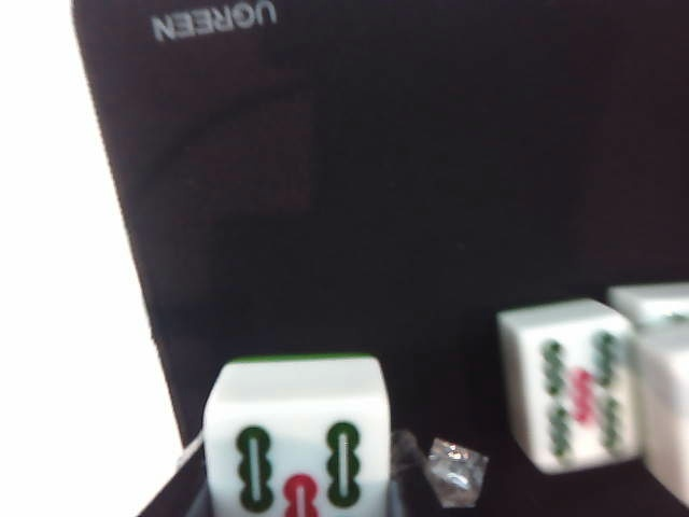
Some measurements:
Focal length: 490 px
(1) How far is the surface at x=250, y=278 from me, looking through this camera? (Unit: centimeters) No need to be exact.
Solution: Looks like 15 centimeters.
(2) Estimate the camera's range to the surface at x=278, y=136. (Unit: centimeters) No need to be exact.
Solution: It's about 15 centimeters away.
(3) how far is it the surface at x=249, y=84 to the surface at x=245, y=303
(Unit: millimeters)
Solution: About 66 millimeters, straight-line.
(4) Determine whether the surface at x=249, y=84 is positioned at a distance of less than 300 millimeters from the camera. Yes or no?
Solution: yes
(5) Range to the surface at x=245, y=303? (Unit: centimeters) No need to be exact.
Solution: Around 15 centimeters.
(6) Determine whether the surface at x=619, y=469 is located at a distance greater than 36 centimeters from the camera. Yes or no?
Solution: no
